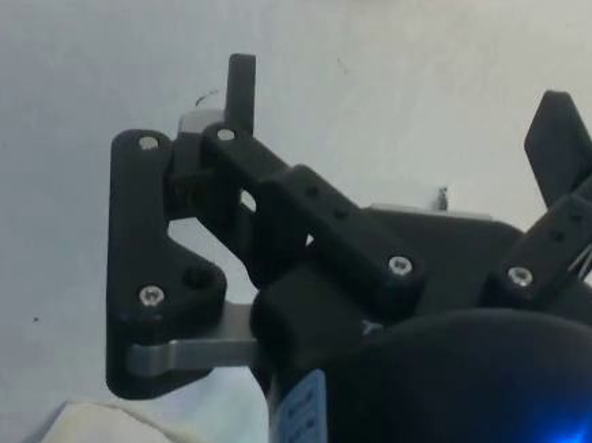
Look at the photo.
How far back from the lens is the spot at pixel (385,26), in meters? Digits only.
0.434
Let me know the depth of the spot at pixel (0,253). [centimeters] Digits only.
52.7
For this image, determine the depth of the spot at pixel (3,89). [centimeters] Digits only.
44.9
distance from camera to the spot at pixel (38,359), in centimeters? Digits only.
59.3
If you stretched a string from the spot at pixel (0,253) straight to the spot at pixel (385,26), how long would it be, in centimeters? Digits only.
28.0
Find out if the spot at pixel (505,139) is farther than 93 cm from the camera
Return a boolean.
false
